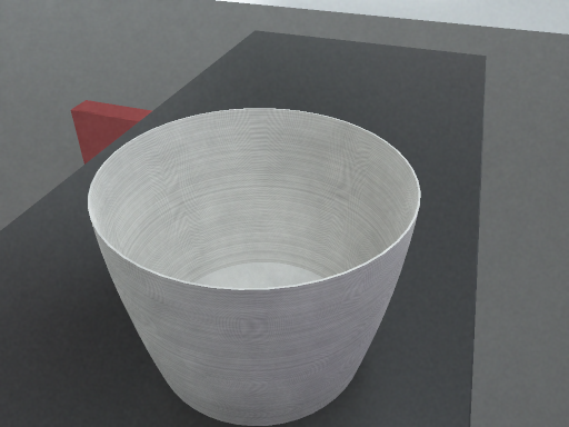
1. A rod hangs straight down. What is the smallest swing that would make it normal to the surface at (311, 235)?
Approx. 79 degrees.
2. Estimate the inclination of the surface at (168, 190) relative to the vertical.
Approx. 7 degrees.
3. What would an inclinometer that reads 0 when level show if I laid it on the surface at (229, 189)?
Approx. 82 degrees.
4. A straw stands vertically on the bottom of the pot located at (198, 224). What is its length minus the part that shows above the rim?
Approx. 16.6 cm.
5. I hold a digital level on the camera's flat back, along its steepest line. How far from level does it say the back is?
Approx. 54 degrees.
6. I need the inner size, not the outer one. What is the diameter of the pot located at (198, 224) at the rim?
Approx. 23.4 cm.
